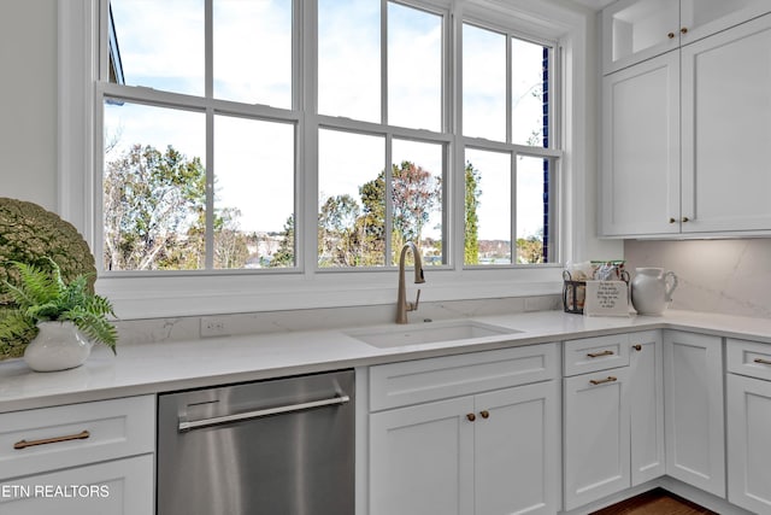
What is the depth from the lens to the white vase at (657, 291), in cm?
244.1
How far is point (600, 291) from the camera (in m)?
2.508
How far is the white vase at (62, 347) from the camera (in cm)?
127.1
